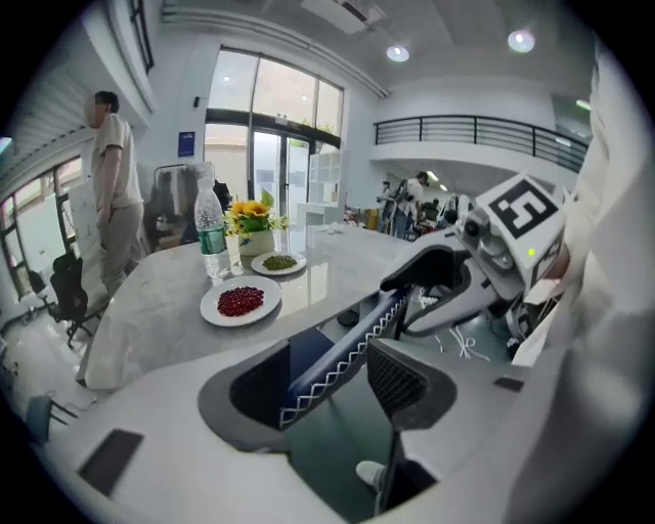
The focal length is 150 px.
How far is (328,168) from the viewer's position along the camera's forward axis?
2.997m

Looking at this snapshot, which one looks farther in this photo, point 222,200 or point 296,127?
point 296,127

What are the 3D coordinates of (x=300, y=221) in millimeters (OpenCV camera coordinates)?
(-717, -1030, 3556)

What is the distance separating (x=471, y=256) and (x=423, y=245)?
5.6 centimetres

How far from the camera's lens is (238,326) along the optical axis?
214 mm

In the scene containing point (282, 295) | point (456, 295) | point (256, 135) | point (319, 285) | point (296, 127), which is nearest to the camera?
point (456, 295)

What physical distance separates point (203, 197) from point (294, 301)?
29.2 centimetres

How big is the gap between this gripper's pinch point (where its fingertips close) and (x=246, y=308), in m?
0.202

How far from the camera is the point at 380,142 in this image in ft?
13.649

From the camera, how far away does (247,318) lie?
8.66 inches

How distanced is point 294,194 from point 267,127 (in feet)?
5.655

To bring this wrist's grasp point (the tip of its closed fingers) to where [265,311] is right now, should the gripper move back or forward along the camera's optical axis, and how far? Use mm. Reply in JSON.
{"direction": "forward", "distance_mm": 130}

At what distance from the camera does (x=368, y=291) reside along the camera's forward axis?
1.128 ft

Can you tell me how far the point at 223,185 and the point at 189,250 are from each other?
2538 millimetres

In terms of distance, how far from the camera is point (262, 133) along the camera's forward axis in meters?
2.635

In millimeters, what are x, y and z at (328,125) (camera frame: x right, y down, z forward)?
(-69, -3898, 3427)

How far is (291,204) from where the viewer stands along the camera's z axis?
373.9 cm

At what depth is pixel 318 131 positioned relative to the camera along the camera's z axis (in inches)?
130.61

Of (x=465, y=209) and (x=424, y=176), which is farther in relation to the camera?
(x=424, y=176)

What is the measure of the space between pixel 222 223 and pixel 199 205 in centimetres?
6.7

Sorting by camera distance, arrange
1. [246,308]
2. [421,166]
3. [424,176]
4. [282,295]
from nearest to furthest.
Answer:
[246,308]
[282,295]
[424,176]
[421,166]

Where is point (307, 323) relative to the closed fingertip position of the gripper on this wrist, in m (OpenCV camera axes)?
(-0.046, 0.044, 0.132)

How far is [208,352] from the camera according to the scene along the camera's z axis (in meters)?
0.163

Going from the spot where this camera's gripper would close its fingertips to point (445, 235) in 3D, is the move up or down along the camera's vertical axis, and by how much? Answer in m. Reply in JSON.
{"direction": "up", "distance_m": 0.087}

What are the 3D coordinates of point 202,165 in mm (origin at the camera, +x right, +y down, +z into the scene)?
(-2118, -1646, 1834)

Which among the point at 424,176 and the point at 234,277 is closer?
the point at 234,277

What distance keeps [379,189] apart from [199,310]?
19.822 ft
